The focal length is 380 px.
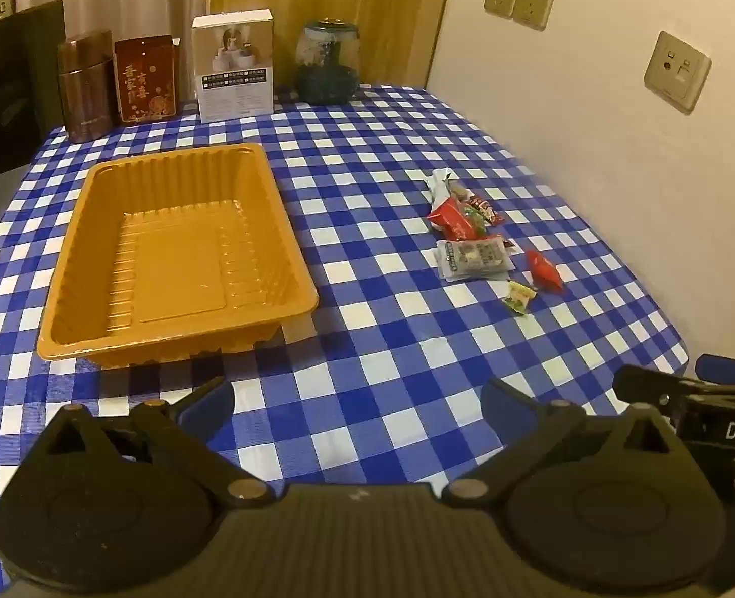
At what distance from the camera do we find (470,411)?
286mm

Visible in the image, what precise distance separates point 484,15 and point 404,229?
0.534 metres

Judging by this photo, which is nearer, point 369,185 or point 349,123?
point 369,185

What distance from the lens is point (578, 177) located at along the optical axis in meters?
0.504

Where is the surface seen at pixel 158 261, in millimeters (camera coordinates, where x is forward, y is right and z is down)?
(344, -215, -38)

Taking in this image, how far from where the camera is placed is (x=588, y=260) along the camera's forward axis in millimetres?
448

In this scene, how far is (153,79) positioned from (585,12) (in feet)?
2.333

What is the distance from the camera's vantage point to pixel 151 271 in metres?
0.334

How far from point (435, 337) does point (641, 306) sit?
1.028ft

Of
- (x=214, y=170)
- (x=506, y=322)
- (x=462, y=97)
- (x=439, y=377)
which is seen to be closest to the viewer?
(x=439, y=377)

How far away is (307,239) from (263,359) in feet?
0.502

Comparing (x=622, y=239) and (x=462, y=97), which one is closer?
(x=622, y=239)

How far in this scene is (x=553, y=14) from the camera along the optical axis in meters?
0.429

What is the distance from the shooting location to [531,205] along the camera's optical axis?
51.5 cm

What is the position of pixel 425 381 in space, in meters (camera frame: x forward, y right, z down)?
(0.300, 0.048, 0.068)

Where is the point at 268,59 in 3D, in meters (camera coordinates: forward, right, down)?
(0.517, -0.162, -0.394)

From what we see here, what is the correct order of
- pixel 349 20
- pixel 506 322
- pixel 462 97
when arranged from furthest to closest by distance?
pixel 462 97, pixel 349 20, pixel 506 322

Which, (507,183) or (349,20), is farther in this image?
(349,20)

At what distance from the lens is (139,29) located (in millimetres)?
976

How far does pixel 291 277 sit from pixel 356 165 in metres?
0.287

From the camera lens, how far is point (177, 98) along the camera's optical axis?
554 mm

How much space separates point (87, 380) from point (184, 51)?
0.591 metres

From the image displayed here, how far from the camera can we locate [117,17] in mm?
899
